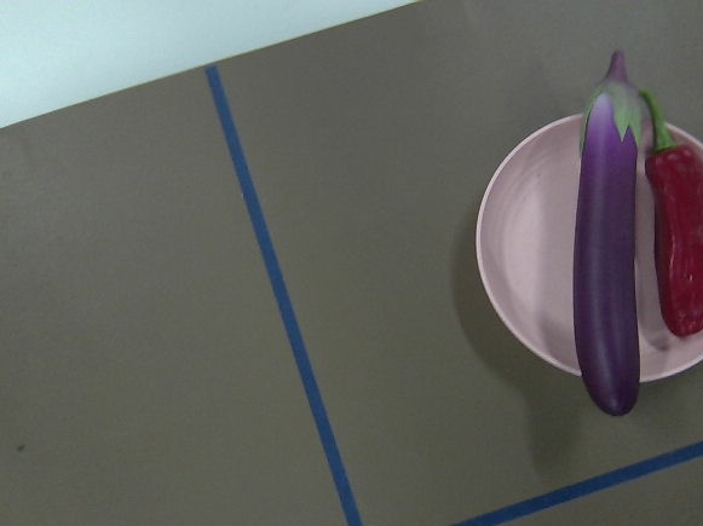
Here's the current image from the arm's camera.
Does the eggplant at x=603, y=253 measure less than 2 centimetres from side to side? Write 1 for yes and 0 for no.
0

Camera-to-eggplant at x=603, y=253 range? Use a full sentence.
Seen from the camera, the eggplant at x=603, y=253 lies at a depth of 37.1 centimetres.

